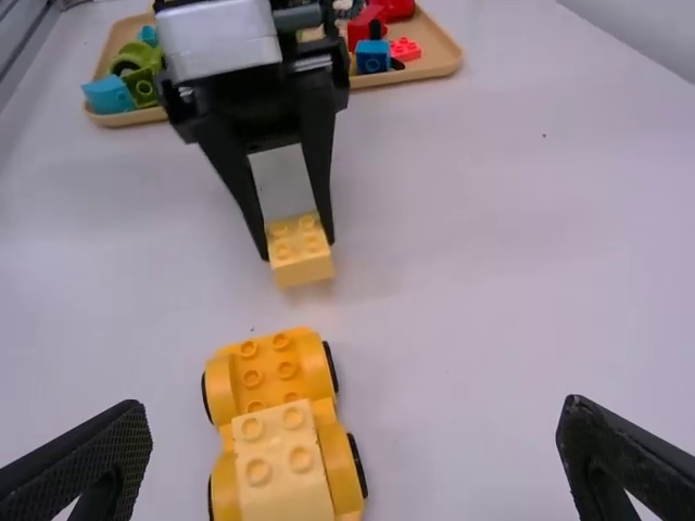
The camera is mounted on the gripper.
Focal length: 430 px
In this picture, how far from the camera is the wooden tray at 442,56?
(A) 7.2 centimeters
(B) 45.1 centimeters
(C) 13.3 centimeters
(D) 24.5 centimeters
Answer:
(B) 45.1 centimeters
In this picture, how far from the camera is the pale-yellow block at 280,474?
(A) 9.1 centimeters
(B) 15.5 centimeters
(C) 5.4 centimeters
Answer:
(B) 15.5 centimeters
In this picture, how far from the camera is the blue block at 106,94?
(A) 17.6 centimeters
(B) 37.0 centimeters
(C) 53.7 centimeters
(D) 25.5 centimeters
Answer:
(B) 37.0 centimeters
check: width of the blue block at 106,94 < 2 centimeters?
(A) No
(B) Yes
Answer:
(A) No
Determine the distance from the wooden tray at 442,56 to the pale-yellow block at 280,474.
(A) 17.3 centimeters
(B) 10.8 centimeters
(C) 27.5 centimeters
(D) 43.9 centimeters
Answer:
(D) 43.9 centimeters
